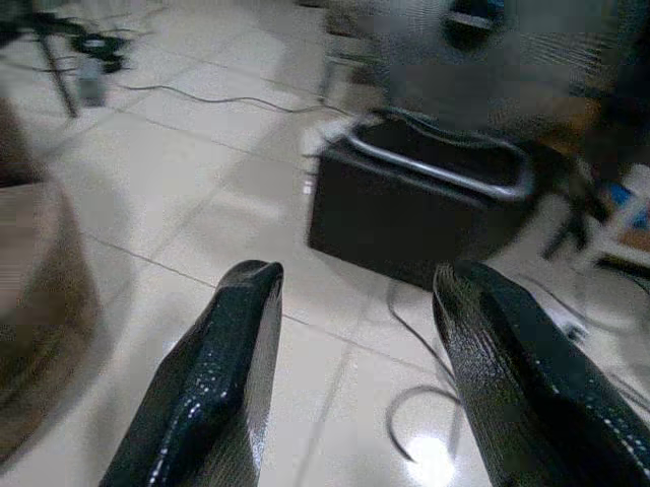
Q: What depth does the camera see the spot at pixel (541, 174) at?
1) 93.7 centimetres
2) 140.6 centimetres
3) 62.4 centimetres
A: 1) 93.7 centimetres
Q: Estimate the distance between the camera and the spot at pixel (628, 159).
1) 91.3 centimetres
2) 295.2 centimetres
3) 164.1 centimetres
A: 1) 91.3 centimetres
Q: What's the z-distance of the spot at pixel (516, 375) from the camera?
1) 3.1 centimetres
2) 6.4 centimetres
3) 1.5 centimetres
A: 2) 6.4 centimetres
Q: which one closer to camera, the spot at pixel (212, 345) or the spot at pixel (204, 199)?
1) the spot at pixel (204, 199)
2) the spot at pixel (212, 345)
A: 2) the spot at pixel (212, 345)
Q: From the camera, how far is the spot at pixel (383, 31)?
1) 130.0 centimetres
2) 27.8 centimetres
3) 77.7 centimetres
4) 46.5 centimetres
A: 3) 77.7 centimetres
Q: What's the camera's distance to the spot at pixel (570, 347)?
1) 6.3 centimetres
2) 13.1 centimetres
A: 1) 6.3 centimetres
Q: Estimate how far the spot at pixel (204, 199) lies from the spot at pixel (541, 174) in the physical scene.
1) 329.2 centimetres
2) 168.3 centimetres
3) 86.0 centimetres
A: 3) 86.0 centimetres
